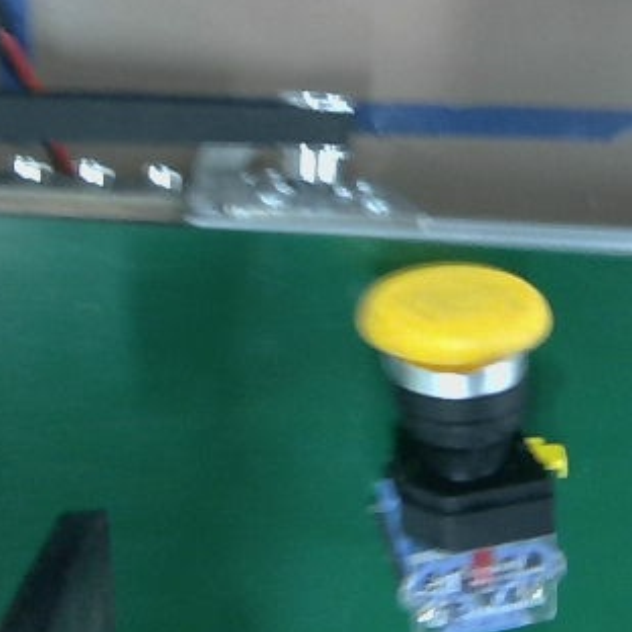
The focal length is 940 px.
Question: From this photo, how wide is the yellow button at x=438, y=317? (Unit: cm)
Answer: approximately 2.4 cm

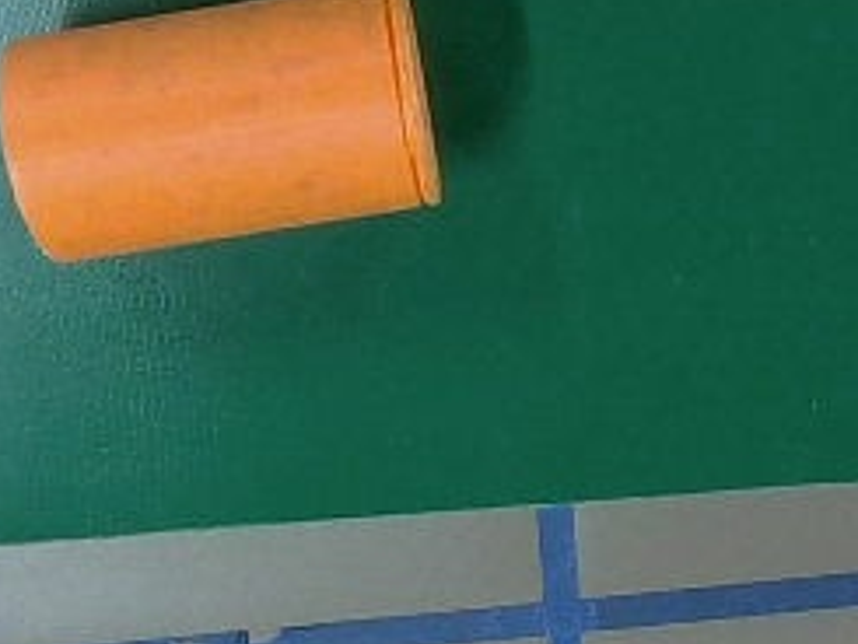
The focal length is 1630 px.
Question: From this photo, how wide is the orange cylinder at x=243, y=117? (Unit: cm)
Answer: approximately 4.5 cm

